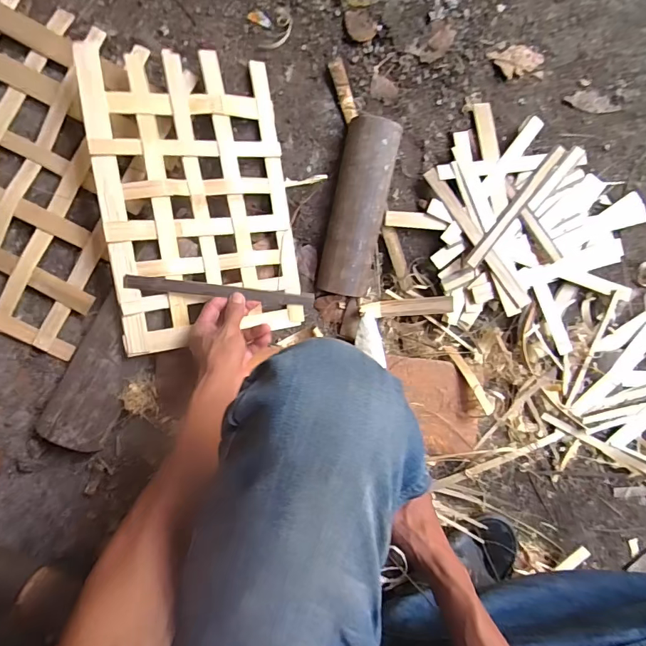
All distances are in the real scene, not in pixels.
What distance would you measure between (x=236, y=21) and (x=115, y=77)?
0.171 metres

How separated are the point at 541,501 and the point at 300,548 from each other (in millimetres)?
532

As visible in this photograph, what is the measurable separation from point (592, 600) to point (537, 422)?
0.787ft

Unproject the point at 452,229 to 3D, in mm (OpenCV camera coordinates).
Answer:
(179, -128, 595)

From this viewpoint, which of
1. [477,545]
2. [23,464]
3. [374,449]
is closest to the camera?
[374,449]

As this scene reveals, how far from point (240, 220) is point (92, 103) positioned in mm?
200

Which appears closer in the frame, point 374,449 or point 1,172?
point 374,449

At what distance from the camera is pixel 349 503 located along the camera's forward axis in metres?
0.238

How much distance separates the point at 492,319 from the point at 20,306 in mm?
628

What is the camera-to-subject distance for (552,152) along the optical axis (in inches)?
24.32

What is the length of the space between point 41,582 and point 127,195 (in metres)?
0.448

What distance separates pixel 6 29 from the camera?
0.536 metres

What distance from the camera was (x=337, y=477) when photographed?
0.233 m

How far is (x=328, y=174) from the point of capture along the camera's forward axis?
597mm

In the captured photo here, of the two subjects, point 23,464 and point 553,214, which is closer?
point 23,464

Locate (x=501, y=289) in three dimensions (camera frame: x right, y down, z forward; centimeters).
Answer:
(24.8, -4.6, 59.4)

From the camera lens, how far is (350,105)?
58.4 cm

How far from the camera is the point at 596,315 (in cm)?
63.6

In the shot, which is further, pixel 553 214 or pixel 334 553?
pixel 553 214

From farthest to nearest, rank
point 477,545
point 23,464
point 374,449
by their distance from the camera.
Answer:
point 477,545, point 23,464, point 374,449

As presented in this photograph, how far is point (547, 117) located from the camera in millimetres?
641

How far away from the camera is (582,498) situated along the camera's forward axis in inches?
24.83

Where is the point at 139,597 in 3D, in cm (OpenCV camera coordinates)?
(-13.1, 19.7, 29.8)
